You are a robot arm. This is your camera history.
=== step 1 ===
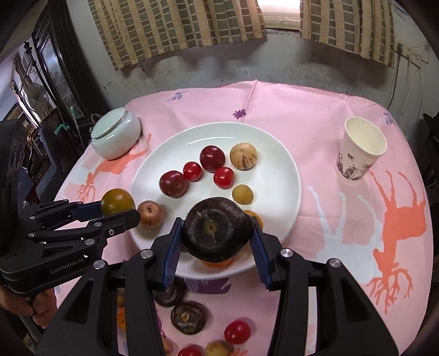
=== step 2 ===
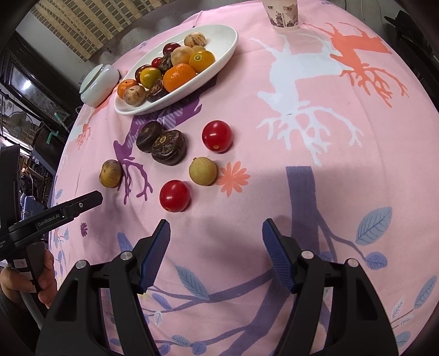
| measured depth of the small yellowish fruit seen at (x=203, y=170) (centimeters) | 14.9 |
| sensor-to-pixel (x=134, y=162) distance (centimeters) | 21.8 |
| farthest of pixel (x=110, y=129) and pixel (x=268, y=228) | pixel (x=110, y=129) |
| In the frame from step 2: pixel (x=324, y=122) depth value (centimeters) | 13.6 |
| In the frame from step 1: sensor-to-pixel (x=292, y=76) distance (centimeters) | 68.1 |
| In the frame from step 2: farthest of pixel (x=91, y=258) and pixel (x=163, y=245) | pixel (x=91, y=258) |
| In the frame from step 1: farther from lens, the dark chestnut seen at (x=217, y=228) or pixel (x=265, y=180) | pixel (x=265, y=180) |
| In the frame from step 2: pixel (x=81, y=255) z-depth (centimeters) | 21.6 |
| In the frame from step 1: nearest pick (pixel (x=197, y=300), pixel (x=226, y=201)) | pixel (x=226, y=201) |
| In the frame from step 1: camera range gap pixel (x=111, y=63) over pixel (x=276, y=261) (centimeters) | 74.6 |
